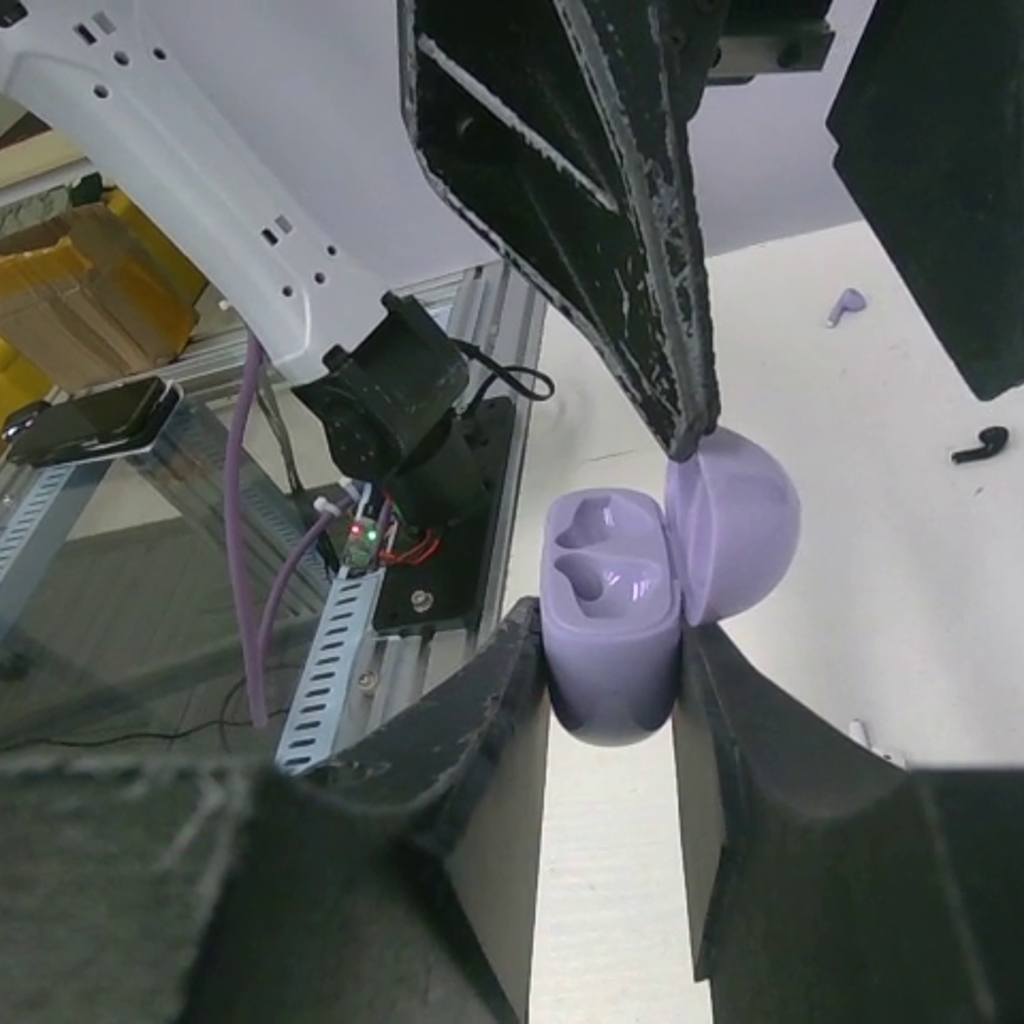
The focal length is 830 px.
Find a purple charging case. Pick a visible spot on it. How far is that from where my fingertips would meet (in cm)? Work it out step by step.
Where the fingertips would meet: at (613, 616), depth ≈ 14.9 cm
Purple charging case: at (630, 570), depth ≈ 12.7 cm
Ahead = object depth - fingertip depth = 12.7 - 14.9 = -2.2 cm
Right of the fingertips ≈ 0.3 cm
Down from the fingertips ≈ -1.0 cm
Total distance = √(ahead² + right² + down²) = √((-2.2)² + 0.3² + (-1.0)²) = 2.4 cm
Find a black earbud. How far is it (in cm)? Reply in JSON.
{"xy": [995, 436], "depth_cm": 45.1}
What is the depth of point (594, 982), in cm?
34.0
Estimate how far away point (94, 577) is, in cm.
69.5
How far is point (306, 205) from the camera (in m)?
0.724
